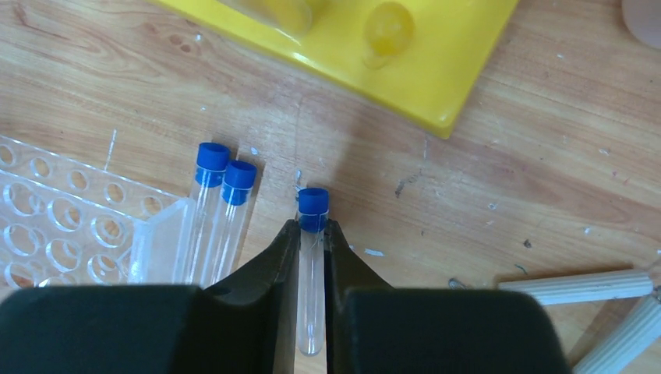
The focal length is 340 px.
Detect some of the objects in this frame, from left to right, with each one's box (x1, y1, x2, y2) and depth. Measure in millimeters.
clear plastic test tube rack: [0, 136, 193, 288]; 170 mm
yellow plastic tray: [150, 0, 518, 139]; 117 mm
white ribbed stick: [498, 270, 653, 305]; 132 mm
white ribbed stick: [574, 295, 661, 374]; 134 mm

